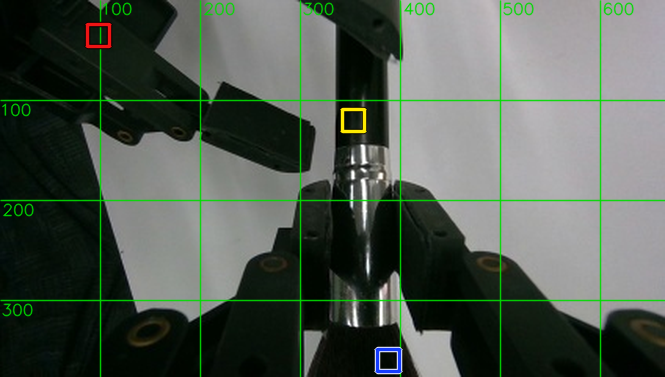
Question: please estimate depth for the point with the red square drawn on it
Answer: 10.0 cm

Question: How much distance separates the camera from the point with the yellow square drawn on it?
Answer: 8.3 cm

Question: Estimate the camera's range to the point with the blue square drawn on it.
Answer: 7.4 cm

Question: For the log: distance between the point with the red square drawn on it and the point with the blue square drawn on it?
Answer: 11.8 cm

